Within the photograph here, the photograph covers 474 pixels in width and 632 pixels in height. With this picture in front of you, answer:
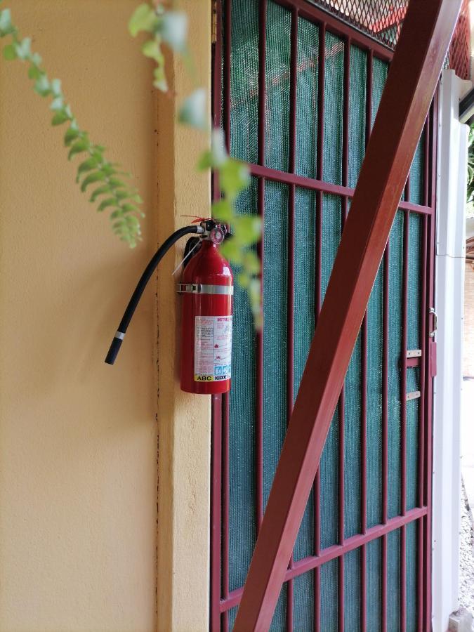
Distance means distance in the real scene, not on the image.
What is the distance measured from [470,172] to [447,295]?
1.38m

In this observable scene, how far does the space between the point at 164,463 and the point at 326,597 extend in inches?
45.6

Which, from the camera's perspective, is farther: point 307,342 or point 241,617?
point 307,342

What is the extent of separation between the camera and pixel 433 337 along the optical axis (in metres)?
2.48

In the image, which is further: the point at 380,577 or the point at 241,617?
the point at 380,577

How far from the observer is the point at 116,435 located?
1.37 m

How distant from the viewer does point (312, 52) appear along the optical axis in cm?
186

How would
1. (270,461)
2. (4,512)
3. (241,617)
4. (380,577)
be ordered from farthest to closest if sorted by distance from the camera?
(380,577) > (270,461) > (4,512) > (241,617)

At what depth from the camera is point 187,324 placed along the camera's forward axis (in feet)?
4.53

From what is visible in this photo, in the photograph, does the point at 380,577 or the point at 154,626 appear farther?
the point at 380,577

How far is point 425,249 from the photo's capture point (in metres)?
2.41

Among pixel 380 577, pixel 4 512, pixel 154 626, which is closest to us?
pixel 4 512

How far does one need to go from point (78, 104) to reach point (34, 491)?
42.0 inches

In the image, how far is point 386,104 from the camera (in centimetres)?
83

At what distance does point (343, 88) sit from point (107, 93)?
1.10 metres

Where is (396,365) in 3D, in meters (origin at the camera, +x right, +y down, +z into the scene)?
(0.80, 0.25, 2.31)

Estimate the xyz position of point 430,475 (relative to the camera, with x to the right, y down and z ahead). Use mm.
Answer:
(1042, 862, 2484)

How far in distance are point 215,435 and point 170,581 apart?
46cm

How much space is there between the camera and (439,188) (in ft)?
8.04

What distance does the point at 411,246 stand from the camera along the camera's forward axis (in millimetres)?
2373

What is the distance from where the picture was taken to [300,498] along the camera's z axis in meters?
0.87

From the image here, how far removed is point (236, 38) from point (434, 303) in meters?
1.65

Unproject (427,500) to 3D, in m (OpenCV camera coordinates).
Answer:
(1.02, 0.99, 2.46)
